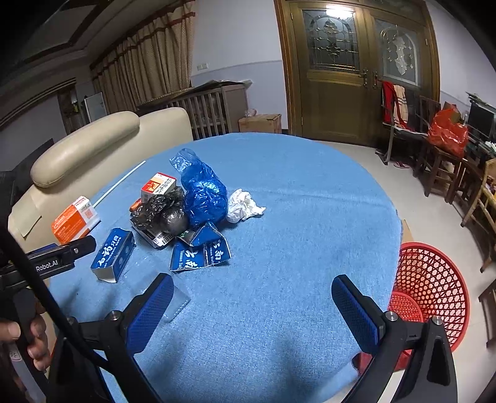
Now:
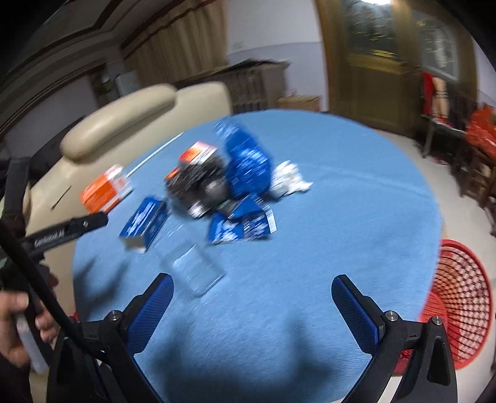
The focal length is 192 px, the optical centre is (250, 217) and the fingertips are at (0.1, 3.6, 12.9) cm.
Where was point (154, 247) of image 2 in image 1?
[124, 278]
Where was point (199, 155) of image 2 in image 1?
[159, 187]
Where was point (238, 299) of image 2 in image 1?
[204, 322]
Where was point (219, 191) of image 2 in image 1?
[180, 221]
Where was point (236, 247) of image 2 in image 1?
[198, 274]
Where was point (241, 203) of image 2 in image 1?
[200, 232]
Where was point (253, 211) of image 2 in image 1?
[211, 239]
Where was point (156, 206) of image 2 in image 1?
[123, 237]
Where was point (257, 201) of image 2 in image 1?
[215, 228]
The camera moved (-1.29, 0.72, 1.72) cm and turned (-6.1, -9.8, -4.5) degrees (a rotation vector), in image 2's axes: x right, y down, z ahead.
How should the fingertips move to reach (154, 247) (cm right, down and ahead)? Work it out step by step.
Same point in image 1: (124, 278)
Lens distortion: too large to triangulate
Depth: about 26.2 cm
Right of the camera: about -14.4 cm
Down from the camera: about 4.5 cm
From the fingertips = (right, down, depth) - fingertips = (-14.4, 4.5, 26.2) - (0.1, 3.6, 12.9) = (-14.5, 0.9, 13.3) cm
Would the fingertips close on that exact spot? no
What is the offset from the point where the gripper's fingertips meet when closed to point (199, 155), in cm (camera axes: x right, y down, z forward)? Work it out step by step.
Same point in image 1: (159, 187)
Lens distortion: small
With the camera's turn undone = (159, 187) rotated by (6.1, 9.8, 4.5) degrees = (198, 163)
Disparity in y = 163 - 155 = 8 px, too small to triangulate
Depth: about 33.0 cm
Right of the camera: about -9.3 cm
Down from the camera: about -11.4 cm
From the fingertips = (right, down, depth) - fingertips = (-9.3, -11.4, 33.0) - (0.1, 3.6, 12.9) = (-9.4, -15.0, 20.1) cm
Would the fingertips close on that exact spot? no
